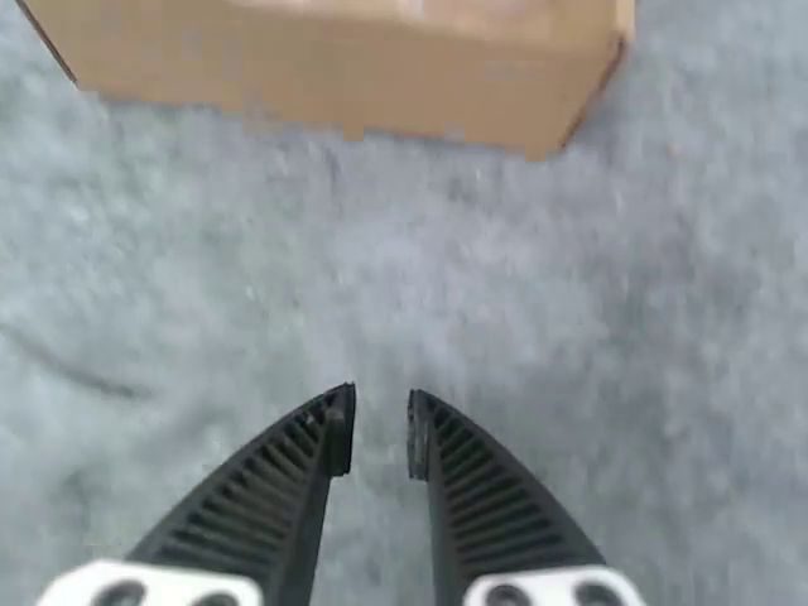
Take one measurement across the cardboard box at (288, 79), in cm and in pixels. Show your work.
Real size: about 14.2 cm
Endpoints: (73, 79), (606, 79)
Size in pixels = 606 - 73 = 533 px
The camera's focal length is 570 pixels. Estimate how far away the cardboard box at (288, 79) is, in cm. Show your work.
Distance from the camera = focal length * real size / size in pixels = 570 * 14.2 / 533 = 15.2 cm
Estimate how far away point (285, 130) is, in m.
0.176
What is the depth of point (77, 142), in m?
0.170
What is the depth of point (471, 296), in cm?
16.2
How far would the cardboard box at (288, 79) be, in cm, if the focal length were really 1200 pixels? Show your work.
Distance from the camera = focal length * real size / size in pixels = 1200 * 14.2 / 533 = 32.0 cm
